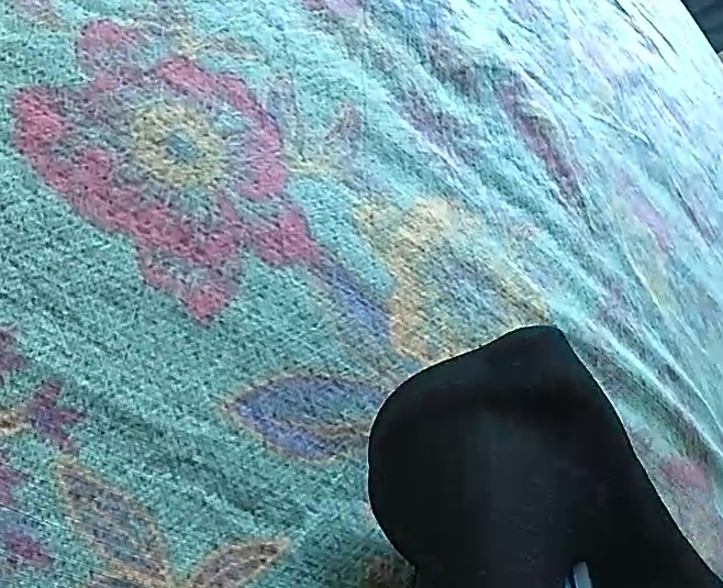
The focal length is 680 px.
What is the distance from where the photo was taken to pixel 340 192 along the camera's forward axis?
17.8cm

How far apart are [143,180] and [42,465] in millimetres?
63

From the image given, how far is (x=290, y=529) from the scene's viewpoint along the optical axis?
122mm

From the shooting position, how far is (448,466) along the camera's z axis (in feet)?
0.37

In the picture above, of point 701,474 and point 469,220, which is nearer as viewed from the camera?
point 469,220

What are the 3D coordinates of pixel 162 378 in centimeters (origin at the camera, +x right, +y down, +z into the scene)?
(-3.7, 1.4, 11.9)

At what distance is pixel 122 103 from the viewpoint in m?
0.14

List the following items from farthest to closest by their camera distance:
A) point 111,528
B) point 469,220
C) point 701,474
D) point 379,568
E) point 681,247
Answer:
1. point 681,247
2. point 701,474
3. point 469,220
4. point 379,568
5. point 111,528

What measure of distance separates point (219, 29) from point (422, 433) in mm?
125

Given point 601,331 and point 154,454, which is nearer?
point 154,454

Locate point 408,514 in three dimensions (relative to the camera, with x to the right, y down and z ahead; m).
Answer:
(0.008, 0.039, 0.114)

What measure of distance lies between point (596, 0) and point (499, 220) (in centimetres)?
44.5

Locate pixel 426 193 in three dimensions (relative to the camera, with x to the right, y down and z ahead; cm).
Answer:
(2.0, -3.1, 20.8)

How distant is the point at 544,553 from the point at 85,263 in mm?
97

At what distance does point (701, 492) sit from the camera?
0.28 metres

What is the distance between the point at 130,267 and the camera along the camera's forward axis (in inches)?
4.92

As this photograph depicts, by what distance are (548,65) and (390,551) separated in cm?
31.2

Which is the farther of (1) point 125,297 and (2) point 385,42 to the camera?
(2) point 385,42

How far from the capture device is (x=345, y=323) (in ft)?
0.52

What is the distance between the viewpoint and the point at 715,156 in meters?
0.69

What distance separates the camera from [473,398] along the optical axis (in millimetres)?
124

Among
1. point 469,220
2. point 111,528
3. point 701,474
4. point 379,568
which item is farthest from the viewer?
point 701,474

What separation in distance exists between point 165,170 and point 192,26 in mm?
51
